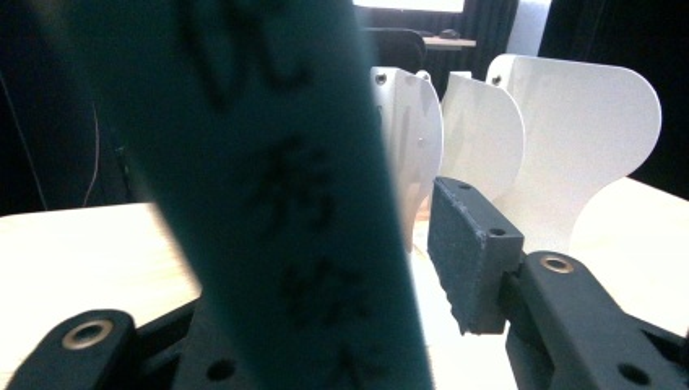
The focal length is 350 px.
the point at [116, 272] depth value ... 0.285 metres
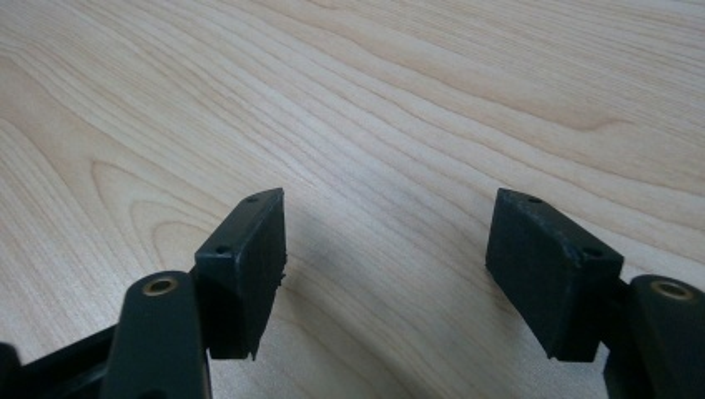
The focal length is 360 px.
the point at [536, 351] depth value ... 0.094 metres
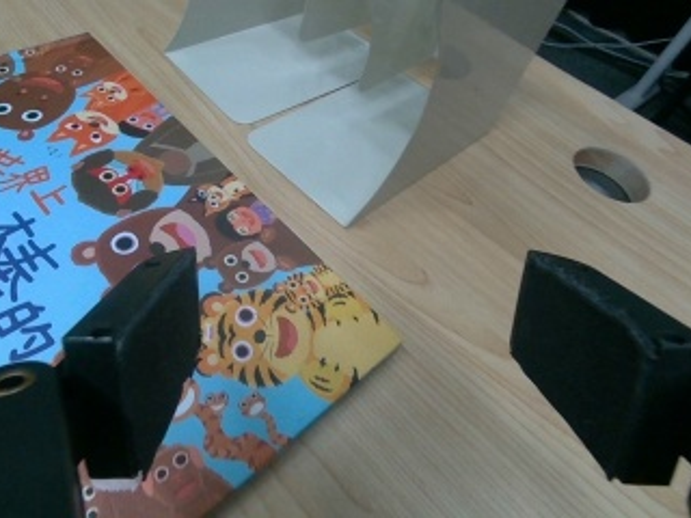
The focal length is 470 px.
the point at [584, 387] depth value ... 0.081 metres
